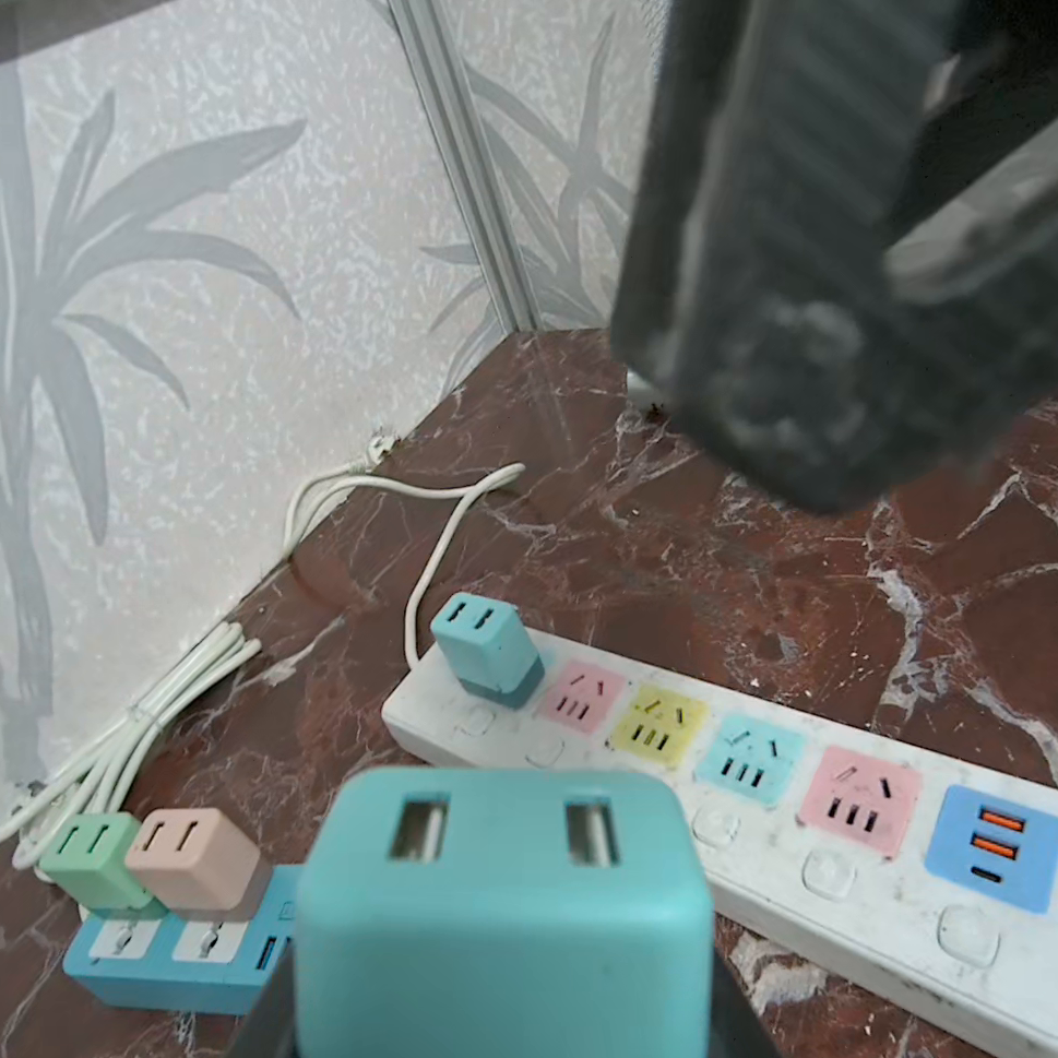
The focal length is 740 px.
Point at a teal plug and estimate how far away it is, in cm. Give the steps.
Location: (504, 902)
Endpoints: (295, 990), (709, 997)
Size in the image = sqrt((709 - 295)^2 + (997 - 990)^2) = 414 px
Physical size ≈ 3.9 cm
Distance = focal length * physical size / size in the image = 740 * 3.9 / 414 = 7.0 cm
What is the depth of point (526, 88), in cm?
67.5
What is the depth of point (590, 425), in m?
0.593
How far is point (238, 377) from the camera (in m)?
0.602
